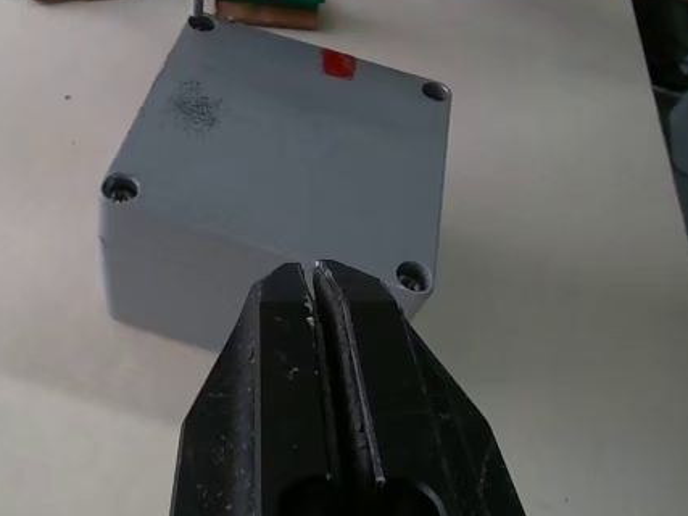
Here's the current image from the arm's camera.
[request] The lid near x=289, y=131 less wide than 200 mm? Return JSON.
[reply] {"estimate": true}
[request] What is the distance between the camera and the box near x=265, y=194 in mm? A rough figure will do. Return JSON.
[reply] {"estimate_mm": 147}
[request] How far away from the viewer does the lid near x=289, y=131 sit in mm? A rough figure will do. Return JSON.
[reply] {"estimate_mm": 160}
